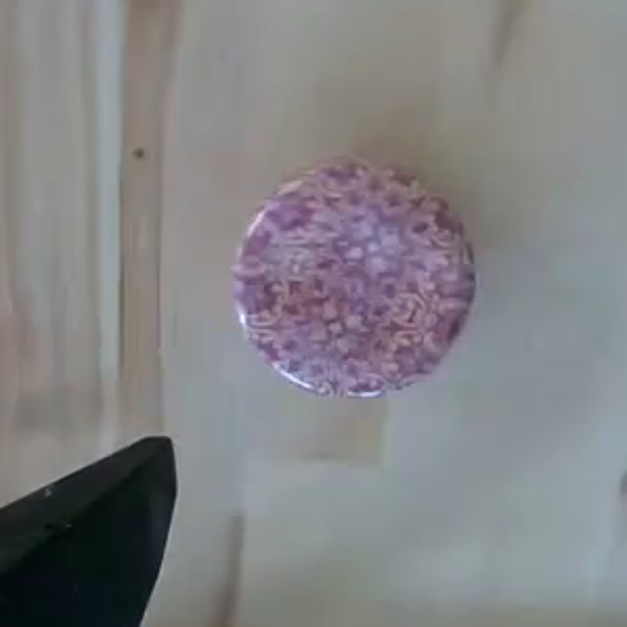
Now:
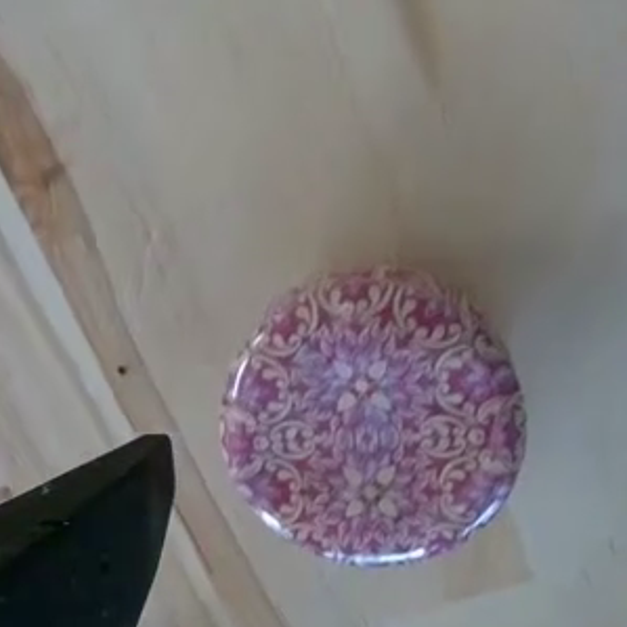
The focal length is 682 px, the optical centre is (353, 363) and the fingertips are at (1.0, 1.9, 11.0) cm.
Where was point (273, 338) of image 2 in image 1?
[328, 179]
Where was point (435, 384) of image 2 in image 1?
[422, 270]
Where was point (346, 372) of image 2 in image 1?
[367, 232]
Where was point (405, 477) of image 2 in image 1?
[366, 328]
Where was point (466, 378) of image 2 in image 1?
[444, 275]
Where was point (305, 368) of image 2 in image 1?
[341, 214]
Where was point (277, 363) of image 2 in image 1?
[322, 200]
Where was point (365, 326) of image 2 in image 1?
[399, 204]
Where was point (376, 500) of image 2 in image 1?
[337, 336]
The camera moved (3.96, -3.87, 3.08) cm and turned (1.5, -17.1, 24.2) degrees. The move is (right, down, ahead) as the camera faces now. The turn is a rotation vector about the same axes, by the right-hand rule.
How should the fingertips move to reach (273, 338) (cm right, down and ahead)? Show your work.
Same point in image 1: (328, 179)
Lens distortion: small
Without the rotation = (328, 179) rotated by (-1.5, 17.1, -24.2) degrees = (457, 178)
Disparity in x = 457 - 273 = 184 px
Pixels from centre = 457 - 353 = 104 px
Depth = (focal length * move right - pixels from centre * move ahead) / disparity = (682 * 3.96 - 104 * 3.08) / 184 = (2700.72 - 320.32) / 184 = 2380.4 / 184 = 12.9 cm
Right of the camera = (x - centre x) * depth / focal length = (273 - 353) * 12.9 / 682 = -1.5 cm
Down from the camera = (y - centre y) * depth / focal length = (338 - 363) * 12.9 / 682 = -0.5 cm
From the fingertips = (right, down, depth) - fingertips = (-1.5, -0.5, 12.9) - (1.0, 1.9, 11.0) = (-2.5, -2.4, 1.9) cm
Between the fingers? no
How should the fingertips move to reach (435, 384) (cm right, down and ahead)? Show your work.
Same point in image 1: (422, 270)
Lens distortion: small
Without the rotation = (422, 270) rotated by (-1.5, 17.1, -24.2) degrees = (588, 216)
Disparity in y = 216 - 384 = -168 px
Pixels from centre = 216 - 363 = -147 px
Depth = (focal length * move down - pixels from centre * move ahead) / disparity = (682 * (-3.87) - (-147) * 3.08) / (-168) = (-2639.34 - (-452.76)) / (-168) = -2186.58 / (-168) = 13.0 cm
Right of the camera = (x - centre x) * depth / focal length = (435 - 353) * 13.0 / 682 = 1.6 cm
Down from the camera = (y - centre y) * depth / focal length = (384 - 363) * 13.0 / 682 = 0.4 cm
From the fingertips = (right, down, depth) - fingertips = (1.6, 0.4, 13.0) - (1.0, 1.9, 11.0) = (0.6, -1.5, 2.0) cm
Between the fingers? no
